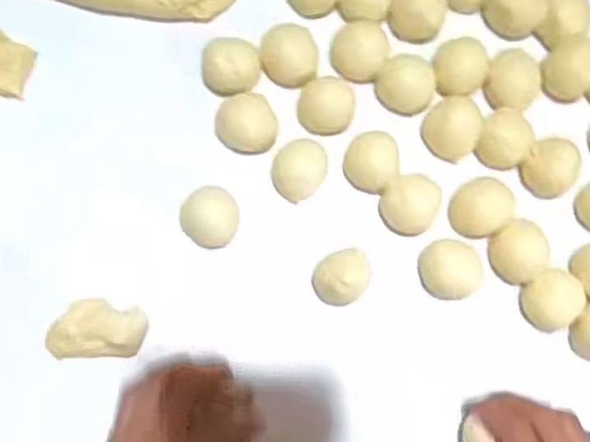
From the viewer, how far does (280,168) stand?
46.5 centimetres

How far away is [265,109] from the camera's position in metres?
0.461

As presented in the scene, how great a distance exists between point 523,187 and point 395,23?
16.9 centimetres

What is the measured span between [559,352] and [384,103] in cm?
25.2

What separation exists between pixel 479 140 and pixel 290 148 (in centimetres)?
15.0

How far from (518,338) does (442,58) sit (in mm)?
247

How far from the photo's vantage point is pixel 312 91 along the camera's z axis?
46.7 cm

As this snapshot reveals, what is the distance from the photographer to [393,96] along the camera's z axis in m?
0.483

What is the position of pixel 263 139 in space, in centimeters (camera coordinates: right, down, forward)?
(-2.5, -6.4, 46.9)

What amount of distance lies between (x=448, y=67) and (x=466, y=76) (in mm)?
16

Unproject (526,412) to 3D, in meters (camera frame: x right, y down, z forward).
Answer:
(0.162, 0.134, 0.418)

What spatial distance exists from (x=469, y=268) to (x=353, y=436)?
0.205 meters

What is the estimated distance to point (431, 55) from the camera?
492mm

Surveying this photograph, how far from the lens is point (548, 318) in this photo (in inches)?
18.06

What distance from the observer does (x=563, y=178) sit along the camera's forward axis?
18.53 inches

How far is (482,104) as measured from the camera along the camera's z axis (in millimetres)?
486

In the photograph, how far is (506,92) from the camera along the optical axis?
1.570 ft

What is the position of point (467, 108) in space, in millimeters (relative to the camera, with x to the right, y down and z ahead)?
(135, -88, 468)
